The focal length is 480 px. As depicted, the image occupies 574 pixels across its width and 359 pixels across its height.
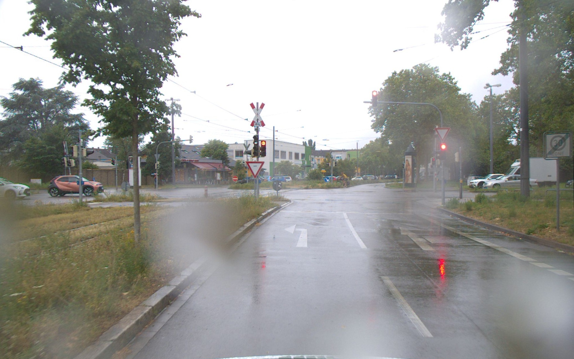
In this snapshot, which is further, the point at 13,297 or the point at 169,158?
the point at 169,158

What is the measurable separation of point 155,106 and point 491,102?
53728 mm

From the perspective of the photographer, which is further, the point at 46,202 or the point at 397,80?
the point at 397,80

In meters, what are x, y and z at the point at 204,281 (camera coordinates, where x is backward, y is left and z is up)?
(-7.06, 1.27, -1.46)

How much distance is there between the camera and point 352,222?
16.6 metres

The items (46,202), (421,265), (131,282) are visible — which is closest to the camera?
(131,282)

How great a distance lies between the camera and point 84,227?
13.9 meters

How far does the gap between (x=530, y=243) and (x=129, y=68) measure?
32.3ft

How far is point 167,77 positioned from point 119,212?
474 inches

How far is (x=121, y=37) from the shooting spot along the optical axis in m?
7.71

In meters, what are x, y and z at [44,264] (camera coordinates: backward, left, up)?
(-6.32, 3.24, -1.09)

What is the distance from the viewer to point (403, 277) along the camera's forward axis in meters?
7.52

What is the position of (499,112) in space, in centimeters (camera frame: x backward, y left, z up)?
(-5646, -2426, 714)

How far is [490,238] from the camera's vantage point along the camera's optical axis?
12.6m

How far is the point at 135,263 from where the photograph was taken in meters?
6.13

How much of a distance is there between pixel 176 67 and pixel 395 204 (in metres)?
20.3

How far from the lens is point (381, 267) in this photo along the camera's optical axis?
8305 millimetres

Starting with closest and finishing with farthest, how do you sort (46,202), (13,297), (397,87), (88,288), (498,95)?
1. (13,297)
2. (88,288)
3. (46,202)
4. (498,95)
5. (397,87)

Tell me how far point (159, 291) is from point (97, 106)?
12.4 feet

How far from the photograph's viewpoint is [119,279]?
614 centimetres

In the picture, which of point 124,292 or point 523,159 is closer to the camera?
point 124,292

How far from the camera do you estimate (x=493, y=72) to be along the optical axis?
2630 centimetres

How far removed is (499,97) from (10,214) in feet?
176
